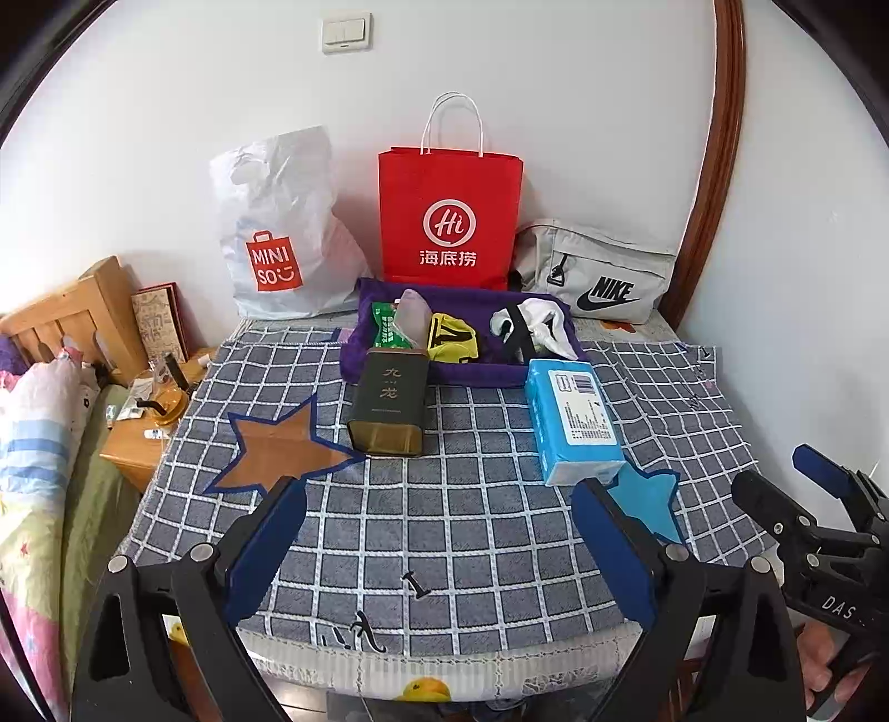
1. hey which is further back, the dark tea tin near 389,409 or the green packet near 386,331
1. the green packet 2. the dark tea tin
1. the green packet
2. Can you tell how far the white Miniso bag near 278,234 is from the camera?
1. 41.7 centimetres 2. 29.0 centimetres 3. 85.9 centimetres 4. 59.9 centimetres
1. 41.7 centimetres
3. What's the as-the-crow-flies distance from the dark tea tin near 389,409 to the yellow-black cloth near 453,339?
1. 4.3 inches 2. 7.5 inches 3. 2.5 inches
2. 7.5 inches
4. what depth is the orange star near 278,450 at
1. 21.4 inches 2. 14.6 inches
2. 14.6 inches
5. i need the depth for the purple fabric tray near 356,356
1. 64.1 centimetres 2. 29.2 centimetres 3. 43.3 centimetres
3. 43.3 centimetres
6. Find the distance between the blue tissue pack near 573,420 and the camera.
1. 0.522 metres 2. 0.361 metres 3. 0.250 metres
2. 0.361 metres
